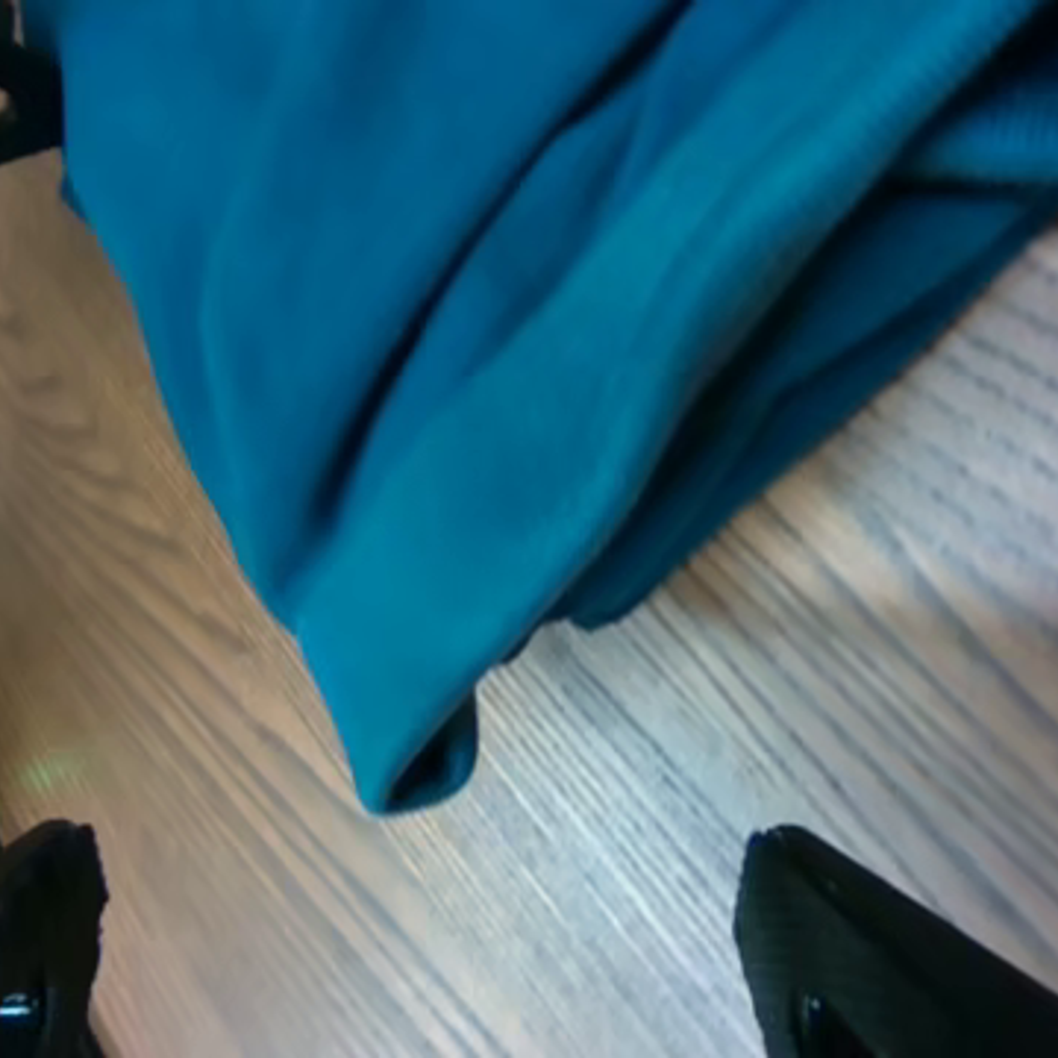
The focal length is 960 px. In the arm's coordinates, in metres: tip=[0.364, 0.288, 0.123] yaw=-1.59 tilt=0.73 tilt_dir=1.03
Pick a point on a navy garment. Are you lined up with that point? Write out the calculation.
Navy garment: pixel (539, 245)
Where the gripper would land, going straight down: (807, 648)
Gap right in the picture ≈ -0.026 m
Gap up in the picture ≈ 0.075 m
Picture right, in the arm's axes = (cos(yaw), sin(yaw)) = (cos(-1.59), sin(-1.59)) = (-0.019, -1.000)
Picture up, in the arm's axes = (-sin(yaw), cos(yaw)) = (1.000, -0.019)
Move = gap right · picture right + gap up · picture up = -0.026 · (-0.019, -1.000) + 0.075 · (1.000, -0.019) = (0.075, 0.025) m
Target = tip + move = (0.364, 0.288) + (0.075, 0.025) = (0.439, 0.313) m
Distance to move = √(0.075² + 0.025²) = 0.079 m
Lined up (within 0.02 m)? 0.079 ≥ 0.02, so no
